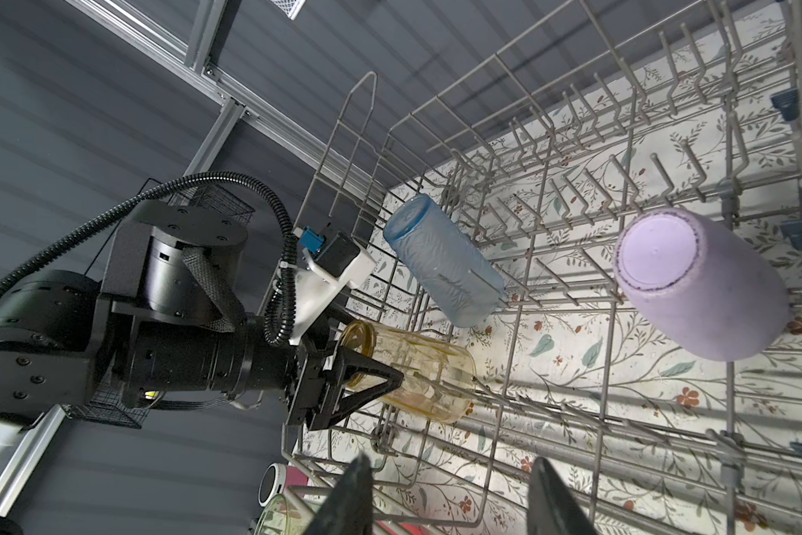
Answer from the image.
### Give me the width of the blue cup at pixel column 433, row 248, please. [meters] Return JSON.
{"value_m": 0.070}

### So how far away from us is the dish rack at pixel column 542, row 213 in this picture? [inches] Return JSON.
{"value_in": 20.4}

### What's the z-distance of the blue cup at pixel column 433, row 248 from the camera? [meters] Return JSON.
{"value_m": 0.400}

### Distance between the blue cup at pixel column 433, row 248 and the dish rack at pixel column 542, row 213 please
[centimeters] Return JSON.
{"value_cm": 19.3}

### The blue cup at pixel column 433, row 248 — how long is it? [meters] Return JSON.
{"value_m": 0.152}

